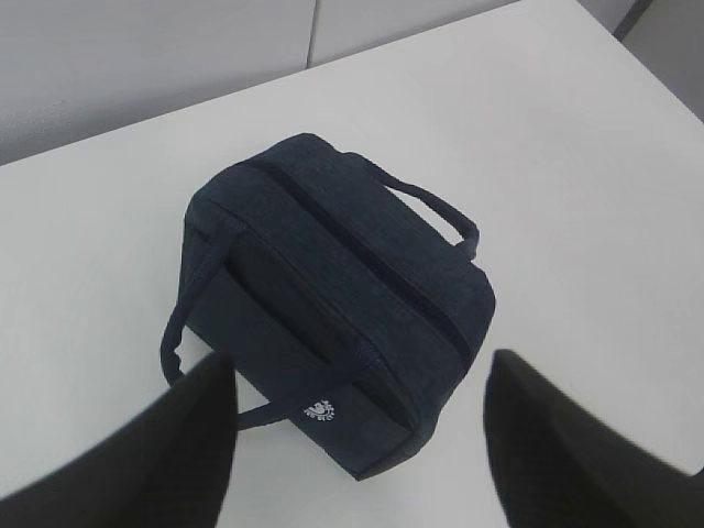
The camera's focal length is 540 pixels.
Query: Find the depth of the point at column 587, row 439. Tell me briefly.
Result: 8.3 centimeters from the camera.
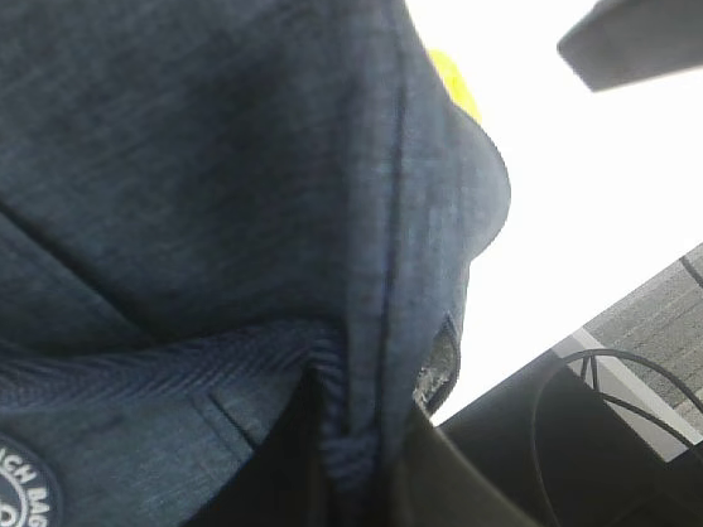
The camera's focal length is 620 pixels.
Query: Find the depth of the point at column 701, row 189. Tell me briefly.
Result: 39.0 centimeters from the camera.
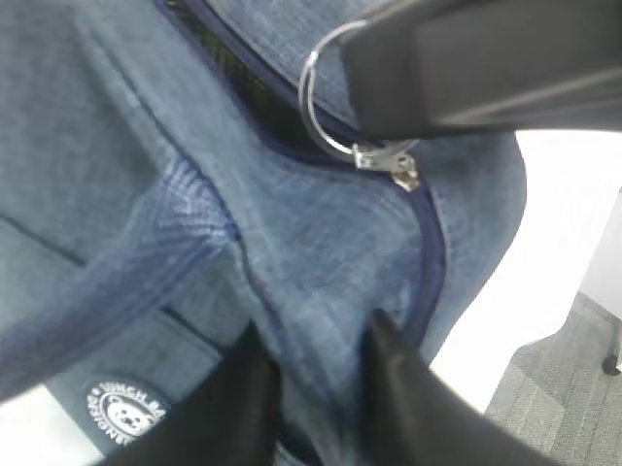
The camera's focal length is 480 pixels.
Query: Find the depth of the point at column 485, row 421. Tell me briefly.
Result: 7.3 centimeters from the camera.
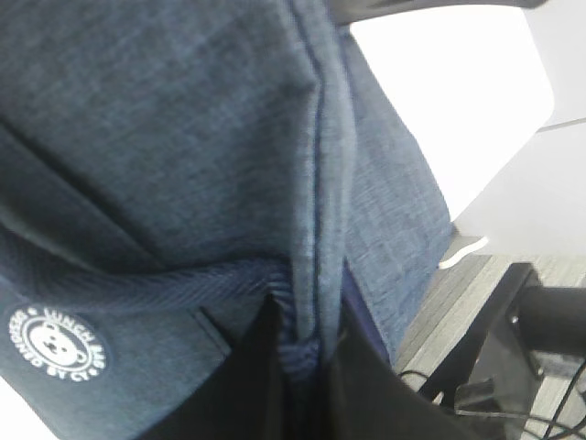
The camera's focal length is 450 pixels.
Query: Find the depth of the point at column 270, row 417. Tell me briefly.
Result: 6.7 centimeters from the camera.
